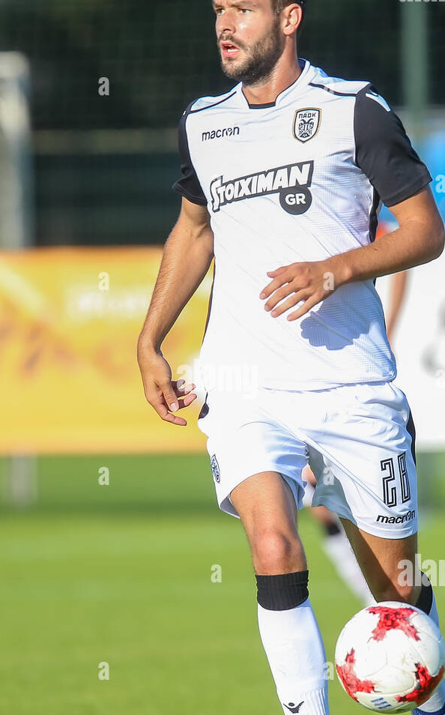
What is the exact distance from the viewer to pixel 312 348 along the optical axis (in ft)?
15.6

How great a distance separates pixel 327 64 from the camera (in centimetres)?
3010

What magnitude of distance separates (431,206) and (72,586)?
733cm

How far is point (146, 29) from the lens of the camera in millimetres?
33217

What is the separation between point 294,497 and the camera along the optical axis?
474 centimetres

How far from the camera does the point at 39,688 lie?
7.75m

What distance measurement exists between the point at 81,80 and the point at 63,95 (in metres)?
1.13

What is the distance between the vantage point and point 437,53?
1300 inches

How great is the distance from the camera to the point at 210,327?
4.91 meters

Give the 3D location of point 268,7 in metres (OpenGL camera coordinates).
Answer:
(0.14, 1.03, -4.81)

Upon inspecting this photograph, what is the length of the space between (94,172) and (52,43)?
10.3 metres

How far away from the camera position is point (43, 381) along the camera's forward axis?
15207 millimetres

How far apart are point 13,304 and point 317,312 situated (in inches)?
427

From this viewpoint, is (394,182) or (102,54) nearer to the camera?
(394,182)

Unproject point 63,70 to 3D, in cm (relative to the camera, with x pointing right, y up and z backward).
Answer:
(-319, 574, -3284)

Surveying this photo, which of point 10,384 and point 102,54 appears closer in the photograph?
point 10,384

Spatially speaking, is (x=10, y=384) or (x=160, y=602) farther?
(x=10, y=384)

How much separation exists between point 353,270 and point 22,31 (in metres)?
30.2

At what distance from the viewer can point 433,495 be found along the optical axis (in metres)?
17.9

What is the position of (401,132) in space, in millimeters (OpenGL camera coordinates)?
(518, 649, -4723)

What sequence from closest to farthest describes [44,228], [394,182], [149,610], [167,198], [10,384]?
[394,182] → [149,610] → [10,384] → [167,198] → [44,228]

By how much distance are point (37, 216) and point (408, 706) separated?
24.1m

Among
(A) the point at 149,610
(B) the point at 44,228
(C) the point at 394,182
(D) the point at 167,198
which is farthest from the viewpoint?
(B) the point at 44,228
